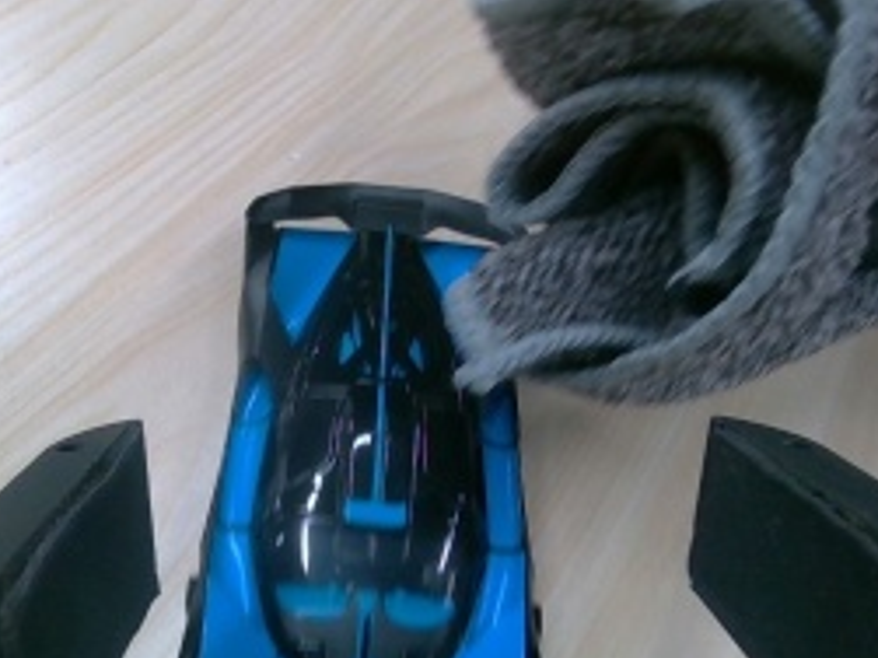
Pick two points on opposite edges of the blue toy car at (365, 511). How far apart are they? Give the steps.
True size ~ 6.2 cm
Edges: (215, 511), (522, 511)
Size in the image = 522 - 215 = 307 px
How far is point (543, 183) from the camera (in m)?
0.130
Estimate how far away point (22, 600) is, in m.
0.066
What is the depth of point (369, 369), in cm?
16.3
